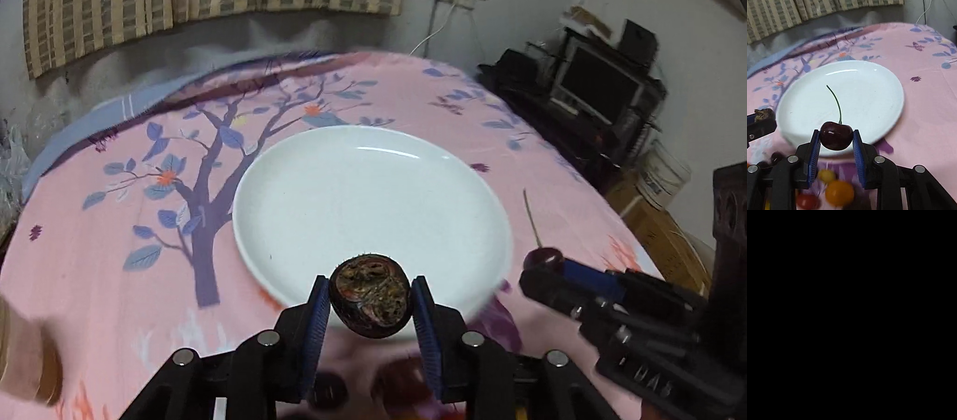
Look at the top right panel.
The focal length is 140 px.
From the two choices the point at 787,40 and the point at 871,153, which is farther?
the point at 787,40

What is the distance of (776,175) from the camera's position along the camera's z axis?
59 mm

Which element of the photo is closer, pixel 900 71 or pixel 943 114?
pixel 943 114

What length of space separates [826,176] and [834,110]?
137 mm

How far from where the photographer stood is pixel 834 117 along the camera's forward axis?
257mm

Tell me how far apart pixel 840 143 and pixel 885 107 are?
6.18 inches

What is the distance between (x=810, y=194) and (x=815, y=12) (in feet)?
3.407

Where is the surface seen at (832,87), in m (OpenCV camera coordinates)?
(-0.047, -0.041, 0.321)

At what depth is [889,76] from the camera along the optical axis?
0.916 feet

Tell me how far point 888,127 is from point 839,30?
0.473m

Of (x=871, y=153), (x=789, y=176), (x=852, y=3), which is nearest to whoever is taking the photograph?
(x=789, y=176)

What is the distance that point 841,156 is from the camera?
201 mm

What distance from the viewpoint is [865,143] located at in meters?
0.101

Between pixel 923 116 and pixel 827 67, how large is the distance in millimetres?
261

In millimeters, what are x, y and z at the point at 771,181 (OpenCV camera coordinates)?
(-45, 45, 59)

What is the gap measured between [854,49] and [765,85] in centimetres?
34.2

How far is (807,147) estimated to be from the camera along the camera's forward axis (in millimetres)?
90

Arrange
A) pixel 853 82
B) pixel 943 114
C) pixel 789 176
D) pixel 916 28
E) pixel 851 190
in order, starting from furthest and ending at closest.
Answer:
pixel 916 28 → pixel 853 82 → pixel 943 114 → pixel 851 190 → pixel 789 176

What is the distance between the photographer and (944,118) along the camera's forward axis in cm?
20.3

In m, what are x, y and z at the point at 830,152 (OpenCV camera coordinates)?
(-0.028, 0.064, 0.174)

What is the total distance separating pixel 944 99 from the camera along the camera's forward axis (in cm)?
22.9

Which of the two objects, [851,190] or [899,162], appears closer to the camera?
[851,190]

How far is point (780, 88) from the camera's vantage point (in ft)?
1.232
